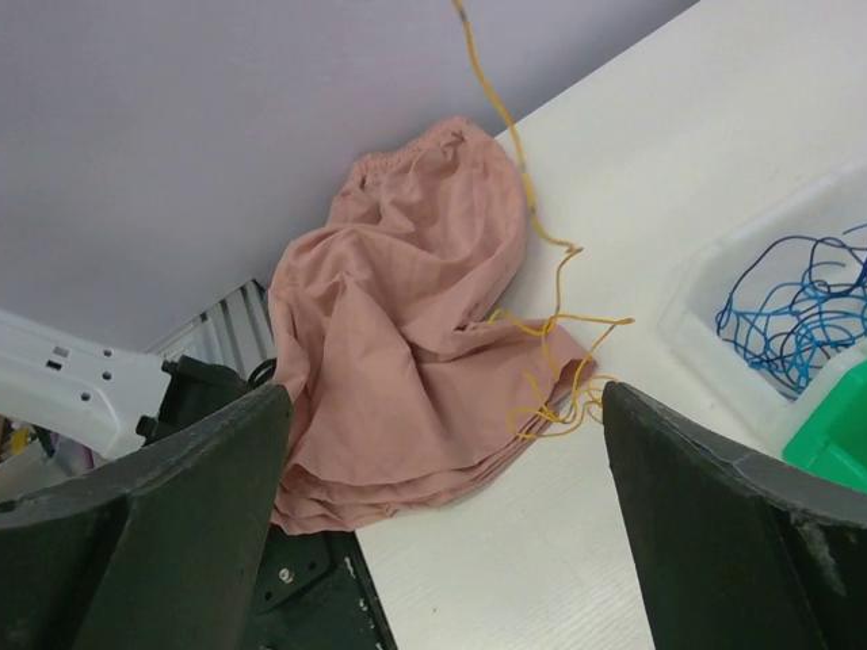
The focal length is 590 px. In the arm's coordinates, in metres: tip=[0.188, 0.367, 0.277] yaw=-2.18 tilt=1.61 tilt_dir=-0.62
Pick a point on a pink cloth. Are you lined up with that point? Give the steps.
Pink cloth: pixel (401, 373)
Spot straight below the gripper: (626, 641)
Error right in the image: about -0.135 m
Error up in the image: about 0.204 m
Image right, in the arm's axes = (cos(yaw), sin(yaw)) = (cos(-2.18), sin(-2.18)) = (-0.572, -0.820)
Image up, in the arm's axes = (-sin(yaw), cos(yaw)) = (0.820, -0.572)
Move = error right * image right + error up * image up = -0.135 * (-0.572, -0.820) + 0.204 * (0.820, -0.572) = (0.244, -0.006) m
Target = tip + move = (0.188, 0.367) + (0.244, -0.006) = (0.432, 0.361) m
Distance to move = sqrt(0.244^2 + (-0.006)^2) = 0.244 m
Lined up (within 0.02 m)? 0.244 >= 0.02, so no
